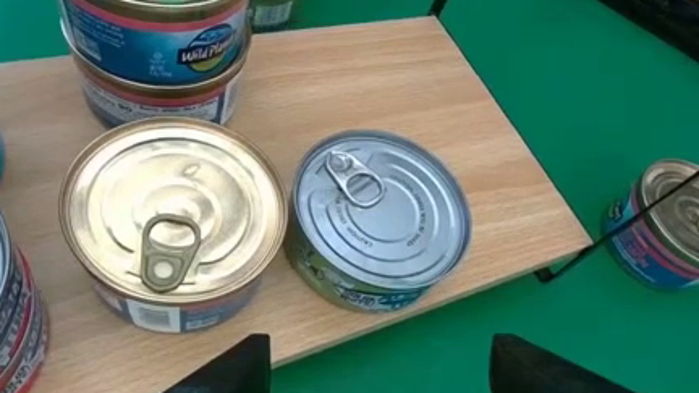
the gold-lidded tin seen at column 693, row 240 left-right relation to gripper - right
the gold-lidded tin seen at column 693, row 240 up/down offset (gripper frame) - down by 4cm
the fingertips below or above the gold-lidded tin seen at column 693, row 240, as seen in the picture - below
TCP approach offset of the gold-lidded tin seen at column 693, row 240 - 22cm
